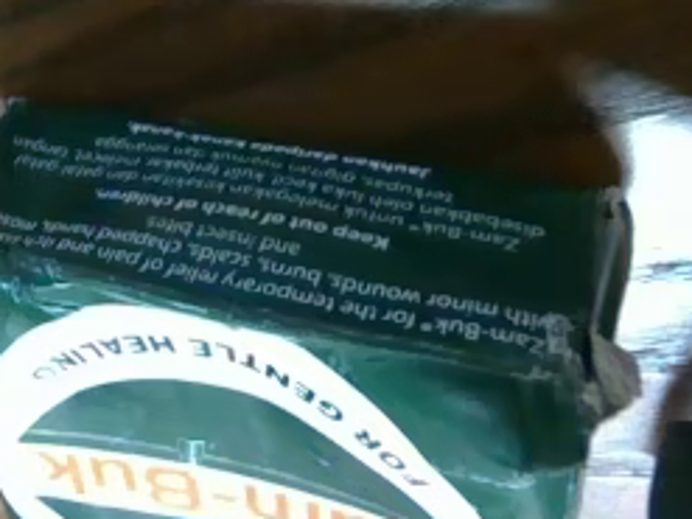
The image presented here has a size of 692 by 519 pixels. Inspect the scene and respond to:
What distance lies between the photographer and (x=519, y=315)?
7.2cm

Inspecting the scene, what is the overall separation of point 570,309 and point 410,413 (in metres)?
0.014

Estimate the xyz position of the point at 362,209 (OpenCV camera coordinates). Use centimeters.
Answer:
(0.1, -0.5, 8.2)

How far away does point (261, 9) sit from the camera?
8.2cm

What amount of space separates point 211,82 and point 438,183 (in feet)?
0.080

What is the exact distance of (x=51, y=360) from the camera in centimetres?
8.2

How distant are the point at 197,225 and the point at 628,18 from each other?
40 mm

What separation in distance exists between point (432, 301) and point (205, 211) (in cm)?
2.2

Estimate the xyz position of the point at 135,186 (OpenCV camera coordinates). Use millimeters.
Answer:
(-20, -7, 84)

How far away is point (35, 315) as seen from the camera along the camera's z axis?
0.258 ft

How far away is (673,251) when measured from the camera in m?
0.090

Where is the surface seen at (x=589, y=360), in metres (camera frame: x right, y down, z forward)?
(0.017, 0.007, 0.071)

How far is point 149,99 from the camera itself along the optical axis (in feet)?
0.302

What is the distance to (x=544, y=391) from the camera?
6.9cm

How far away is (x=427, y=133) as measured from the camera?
0.087 metres

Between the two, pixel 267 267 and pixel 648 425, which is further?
pixel 648 425

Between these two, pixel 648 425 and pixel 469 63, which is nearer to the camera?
pixel 469 63

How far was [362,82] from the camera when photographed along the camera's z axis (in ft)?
0.279

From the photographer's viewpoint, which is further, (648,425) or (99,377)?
(648,425)

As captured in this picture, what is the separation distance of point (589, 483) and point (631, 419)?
13 mm
